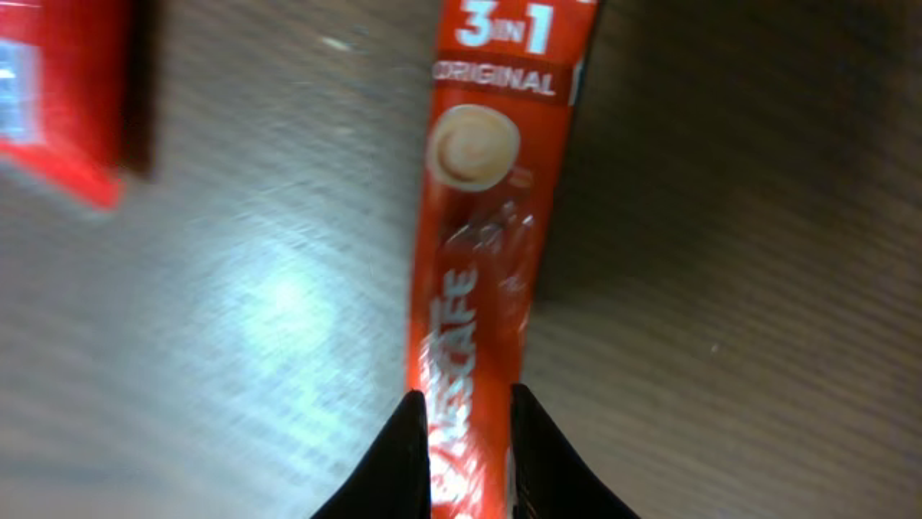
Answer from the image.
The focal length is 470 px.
Prompt: If the camera were centred on the white printed label located at 26,136 and should pan to centre the packet located at 507,69, which pan direction would be an error, right or left?
Response: Left

Prompt: After a left-right flip of the image, is the white printed label located at 26,136 to the right or left of the packet located at 507,69?
Response: Right

